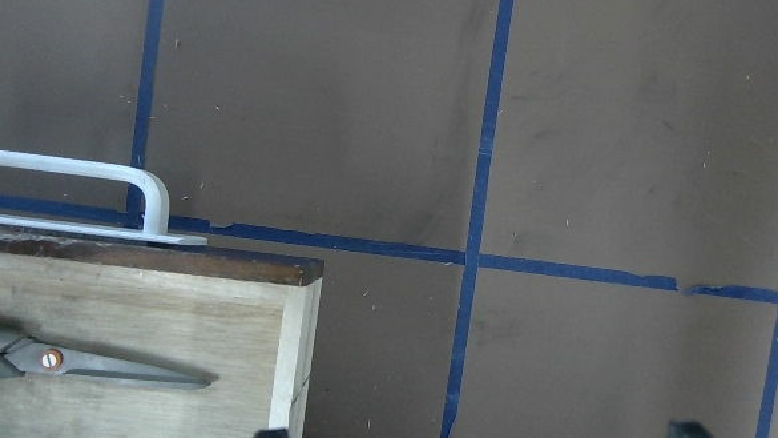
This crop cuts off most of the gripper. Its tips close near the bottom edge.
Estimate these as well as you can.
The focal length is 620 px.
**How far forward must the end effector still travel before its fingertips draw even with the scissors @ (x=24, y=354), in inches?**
5.9

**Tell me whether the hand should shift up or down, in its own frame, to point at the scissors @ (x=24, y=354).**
down

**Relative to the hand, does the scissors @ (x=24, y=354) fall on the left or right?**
left

